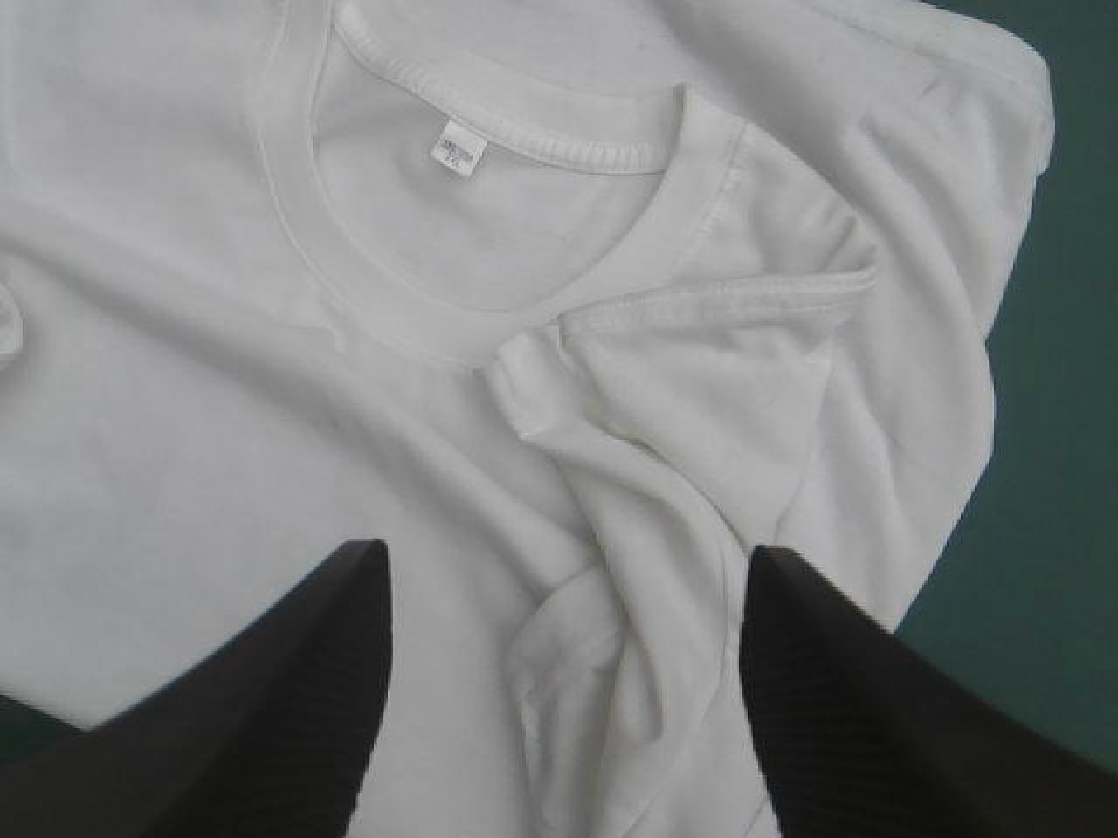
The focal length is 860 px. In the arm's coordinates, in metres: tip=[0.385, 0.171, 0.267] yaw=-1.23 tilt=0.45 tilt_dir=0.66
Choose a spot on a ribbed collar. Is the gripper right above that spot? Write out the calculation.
Ribbed collar: at (507, 332)
Where the gripper would land: (630, 512)
Error right in the picture: about -0.048 m
Error up in the picture: about 0.060 m
Picture right, in the arm's axes = (cos(yaw), sin(yaw)) = (cos(-1.23), sin(-1.23)) = (0.334, -0.942)
Picture up, in the arm's axes = (-sin(yaw), cos(yaw)) = (0.942, 0.334)
Move = error right * picture right + error up * picture up = -0.048 * (0.334, -0.942) + 0.060 * (0.942, 0.334) = (0.040, 0.065) m
Goal = tip + move = (0.385, 0.171) + (0.040, 0.065) = (0.425, 0.236) m
Distance to move = sqrt(0.040^2 + 0.065^2) = 0.076 m
Lined up (within 0.02 m)? 0.076 >= 0.02, so no
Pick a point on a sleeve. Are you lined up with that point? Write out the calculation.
Sleeve: at (715, 332)
Where the gripper would land: (630, 512)
Error right in the picture: about 0.026 m
Error up in the picture: about 0.059 m
Picture right, in the arm's axes = (cos(yaw), sin(yaw)) = (cos(-1.23), sin(-1.23)) = (0.334, -0.942)
Picture up, in the arm's axes = (-sin(yaw), cos(yaw)) = (0.942, 0.334)
Move = error right * picture right + error up * picture up = 0.026 * (0.334, -0.942) + 0.059 * (0.942, 0.334) = (0.064, -0.005) m
Goal = tip + move = (0.385, 0.171) + (0.064, -0.005) = (0.449, 0.166) m
Distance to move = sqrt(0.064^2 + (-0.005)^2) = 0.064 m
Lined up (within 0.02 m)? 0.064 >= 0.02, so no
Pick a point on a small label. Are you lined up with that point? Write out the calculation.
Small label: at (463, 151)
Where the gripper would land: (630, 512)
Error right in the picture: about -0.064 m
Error up in the picture: about 0.126 m
Picture right, in the arm's axes = (cos(yaw), sin(yaw)) = (cos(-1.23), sin(-1.23)) = (0.334, -0.942)
Picture up, in the arm's axes = (-sin(yaw), cos(yaw)) = (0.942, 0.334)
Move = error right * picture right + error up * picture up = -0.064 * (0.334, -0.942) + 0.126 * (0.942, 0.334) = (0.097, 0.102) m
Goal = tip + move = (0.385, 0.171) + (0.097, 0.102) = (0.482, 0.273) m
Distance to move = sqrt(0.097^2 + 0.102^2) = 0.141 m
Lined up (within 0.02 m)? 0.141 >= 0.02, so no
